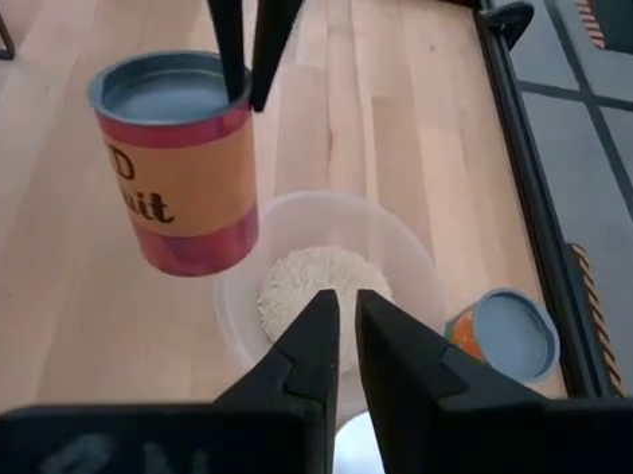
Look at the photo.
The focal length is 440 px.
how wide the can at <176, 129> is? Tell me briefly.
5.8cm, roughly.
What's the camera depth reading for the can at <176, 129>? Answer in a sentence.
The camera is 16.0cm from the can at <176, 129>.
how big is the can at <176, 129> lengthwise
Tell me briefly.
Estimated 10.2cm.
